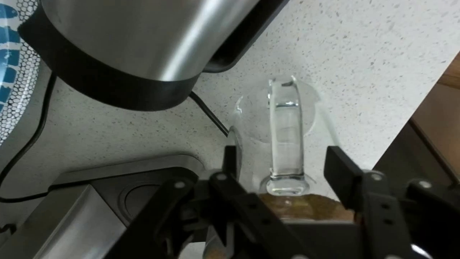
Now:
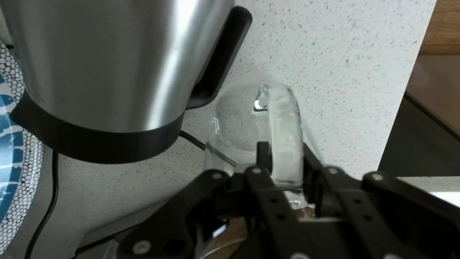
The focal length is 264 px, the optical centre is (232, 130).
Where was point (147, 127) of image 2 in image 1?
[161, 77]
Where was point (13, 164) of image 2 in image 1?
[2, 83]
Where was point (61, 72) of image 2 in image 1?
out of view
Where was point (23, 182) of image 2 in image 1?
[9, 105]
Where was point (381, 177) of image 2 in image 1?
on the gripper
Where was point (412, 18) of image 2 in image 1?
[448, 36]
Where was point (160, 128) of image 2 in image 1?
[173, 83]
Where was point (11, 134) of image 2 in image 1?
[7, 51]
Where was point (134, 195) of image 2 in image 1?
[122, 146]
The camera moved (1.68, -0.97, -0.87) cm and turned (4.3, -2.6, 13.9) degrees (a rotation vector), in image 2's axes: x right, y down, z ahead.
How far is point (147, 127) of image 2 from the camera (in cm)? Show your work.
In image 1: (161, 77)
Lens distortion: small
Without the rotation = (161, 77) rotated by (-4.3, 2.6, -13.9) degrees = (166, 114)
Disparity in x = 166 - 147 = 19 px
Pixels from centre = 166 - 232 = -66 px
Depth = (focal length * move right - pixels from centre * move ahead) / disparity = (264 * 1.68 - (-66) * (-0.87)) / 19 = (443.52 - 57.42) / 19 = 386.1 / 19 = 20.3 cm
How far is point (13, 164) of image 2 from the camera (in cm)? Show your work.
In image 1: (2, 83)
Lens distortion: small
Without the rotation = (2, 83) rotated by (-4.3, 2.6, -13.9) degrees = (21, 157)
Disparity in x = 21 - 13 = 8 px, too small to triangulate
Depth ~ 31.8 cm
